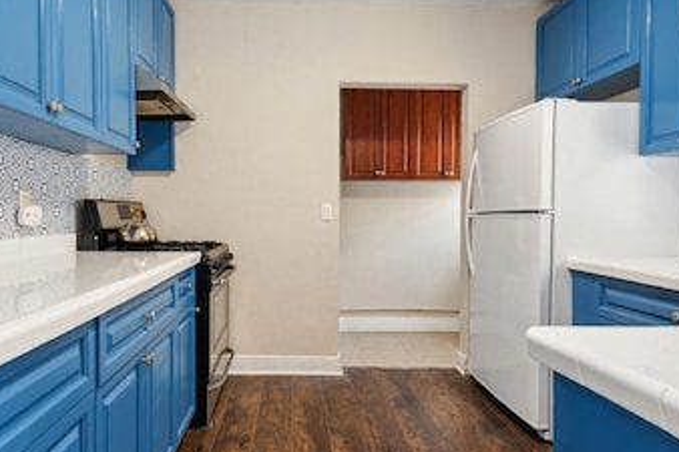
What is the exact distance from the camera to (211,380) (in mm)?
2593

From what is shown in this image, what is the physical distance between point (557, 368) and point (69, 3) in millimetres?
1845

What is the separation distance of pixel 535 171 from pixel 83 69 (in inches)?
79.3

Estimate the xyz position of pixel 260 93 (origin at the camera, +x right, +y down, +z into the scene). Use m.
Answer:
(-0.53, -0.87, 3.29)

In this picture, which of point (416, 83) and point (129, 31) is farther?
point (416, 83)

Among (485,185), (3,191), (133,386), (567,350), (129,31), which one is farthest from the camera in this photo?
(485,185)

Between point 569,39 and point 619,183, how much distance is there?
3.40 ft

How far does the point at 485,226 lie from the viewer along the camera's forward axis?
3.01m

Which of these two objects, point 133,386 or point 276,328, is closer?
point 133,386

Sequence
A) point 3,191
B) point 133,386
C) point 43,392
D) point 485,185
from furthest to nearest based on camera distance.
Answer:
point 485,185 > point 3,191 > point 133,386 > point 43,392

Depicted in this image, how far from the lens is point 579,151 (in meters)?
2.48

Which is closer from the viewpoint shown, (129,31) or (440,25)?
(129,31)

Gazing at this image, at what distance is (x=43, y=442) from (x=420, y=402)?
2330 millimetres

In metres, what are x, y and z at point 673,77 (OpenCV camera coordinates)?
(1.43, -0.64, 2.29)

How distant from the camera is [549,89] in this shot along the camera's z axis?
10.8 ft

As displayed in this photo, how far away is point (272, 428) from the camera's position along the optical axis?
2532mm

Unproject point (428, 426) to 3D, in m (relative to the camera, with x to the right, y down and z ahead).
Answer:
(0.44, 1.01, 2.63)

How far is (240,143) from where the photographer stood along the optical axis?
329cm

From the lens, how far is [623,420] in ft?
2.23

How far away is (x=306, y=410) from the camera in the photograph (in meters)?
2.77

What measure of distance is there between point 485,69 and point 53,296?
305 centimetres

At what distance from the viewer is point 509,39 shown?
3.44m

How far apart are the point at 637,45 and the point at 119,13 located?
2.41m
